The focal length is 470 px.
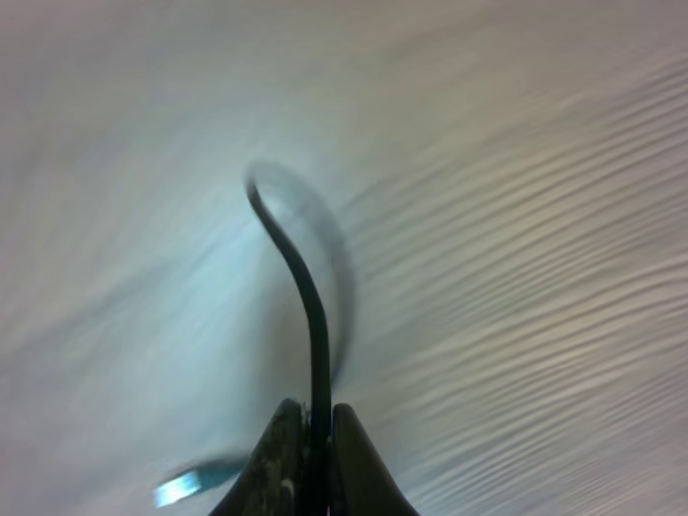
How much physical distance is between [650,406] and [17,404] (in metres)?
0.424

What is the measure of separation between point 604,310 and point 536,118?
5.76 inches

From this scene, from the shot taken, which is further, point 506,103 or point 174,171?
point 506,103

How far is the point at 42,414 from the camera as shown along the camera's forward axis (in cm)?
28.0

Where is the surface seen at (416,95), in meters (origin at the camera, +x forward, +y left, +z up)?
(0.330, -0.051, 0.115)

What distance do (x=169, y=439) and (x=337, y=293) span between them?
14.2 cm

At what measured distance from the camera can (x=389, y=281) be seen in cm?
31.7

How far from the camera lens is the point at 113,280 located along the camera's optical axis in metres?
0.293

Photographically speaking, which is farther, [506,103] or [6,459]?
[506,103]

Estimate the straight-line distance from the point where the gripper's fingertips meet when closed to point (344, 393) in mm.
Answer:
219

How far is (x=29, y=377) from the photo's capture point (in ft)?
0.922

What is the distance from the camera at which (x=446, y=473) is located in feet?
1.025

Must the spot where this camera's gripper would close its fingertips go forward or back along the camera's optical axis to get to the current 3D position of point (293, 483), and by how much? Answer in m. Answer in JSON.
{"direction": "back", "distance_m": 0.033}

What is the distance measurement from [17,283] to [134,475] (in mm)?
141

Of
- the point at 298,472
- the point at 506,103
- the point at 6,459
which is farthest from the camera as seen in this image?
the point at 506,103

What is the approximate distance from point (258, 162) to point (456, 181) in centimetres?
13.8

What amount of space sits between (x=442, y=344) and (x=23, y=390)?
0.269 metres

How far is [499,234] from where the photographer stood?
0.331 m

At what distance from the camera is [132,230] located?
0.296 m

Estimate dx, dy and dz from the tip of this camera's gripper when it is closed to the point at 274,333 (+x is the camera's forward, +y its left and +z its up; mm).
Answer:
(209, 42, -15)

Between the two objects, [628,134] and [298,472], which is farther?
[628,134]

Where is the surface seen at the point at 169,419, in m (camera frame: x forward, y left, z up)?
(0.291, 0.111, -0.102)

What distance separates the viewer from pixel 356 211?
31.8 centimetres

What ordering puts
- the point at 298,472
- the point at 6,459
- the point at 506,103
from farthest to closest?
the point at 506,103, the point at 6,459, the point at 298,472

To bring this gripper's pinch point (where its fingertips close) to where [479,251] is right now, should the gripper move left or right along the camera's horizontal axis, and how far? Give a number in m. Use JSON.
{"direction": "right", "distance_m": 0.098}

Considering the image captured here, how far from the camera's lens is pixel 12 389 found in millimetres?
279

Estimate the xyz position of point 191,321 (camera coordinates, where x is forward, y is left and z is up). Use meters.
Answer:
(0.297, 0.099, -0.041)
